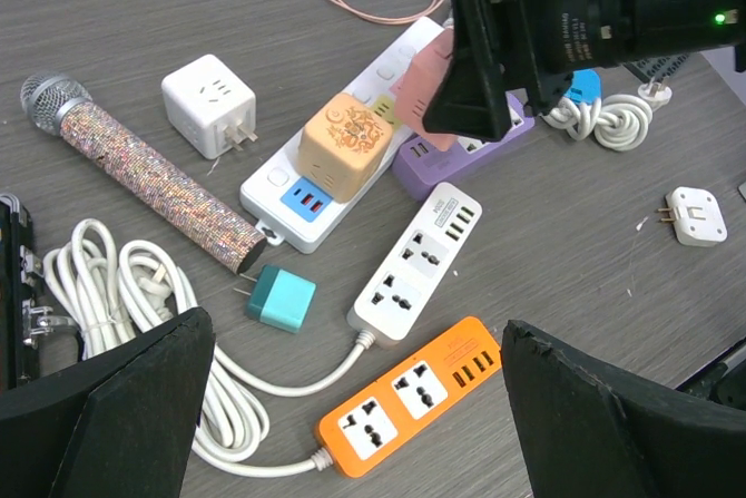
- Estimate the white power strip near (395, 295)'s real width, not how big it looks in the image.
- Measured across, the white power strip near (395, 295) comes to 4.9 cm.
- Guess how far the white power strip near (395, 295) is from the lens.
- The depth of the white power strip near (395, 295) is 39.1 cm.
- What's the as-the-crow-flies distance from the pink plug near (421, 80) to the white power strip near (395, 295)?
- The distance from the pink plug near (421, 80) to the white power strip near (395, 295) is 16.9 cm.
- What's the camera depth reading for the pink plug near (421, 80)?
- Along the camera's viewing axis, the pink plug near (421, 80) is 36.8 cm out.
